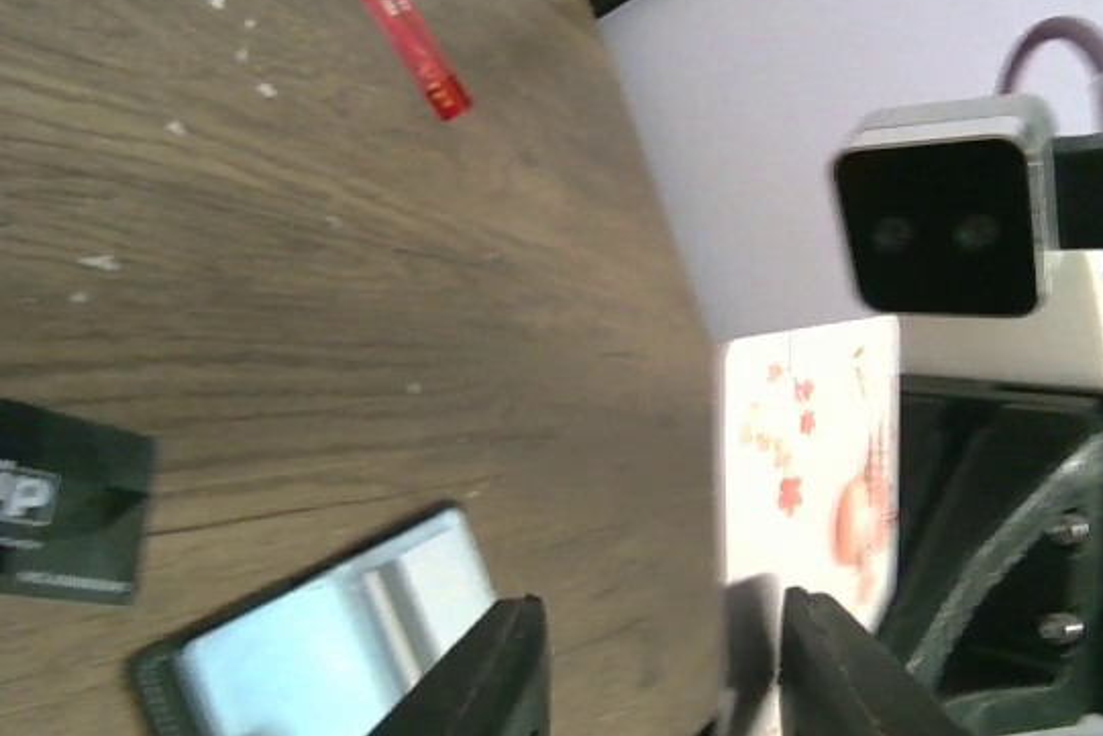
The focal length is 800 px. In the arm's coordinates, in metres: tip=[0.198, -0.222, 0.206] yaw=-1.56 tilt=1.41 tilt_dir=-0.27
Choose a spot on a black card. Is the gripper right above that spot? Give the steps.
Black card: pixel (74, 476)
Where the gripper would land: (665, 642)
Error right in the picture ≈ -0.008 m
Error up in the picture ≈ 0.098 m
Picture right, in the arm's axes = (cos(yaw), sin(yaw)) = (cos(-1.56), sin(-1.56)) = (0.011, -1.000)
Picture up, in the arm's axes = (-sin(yaw), cos(yaw)) = (1.000, 0.011)
Move = error right * picture right + error up * picture up = -0.008 * (0.011, -1.000) + 0.098 * (1.000, 0.011) = (0.098, 0.009) m
New position = tip + move = (0.198, -0.222) + (0.098, 0.009) = (0.296, -0.213) m
Distance to move = sqrt(0.098^2 + 0.009^2) = 0.098 m
Lined up (within 0.02 m)? 0.098 >= 0.02, so no
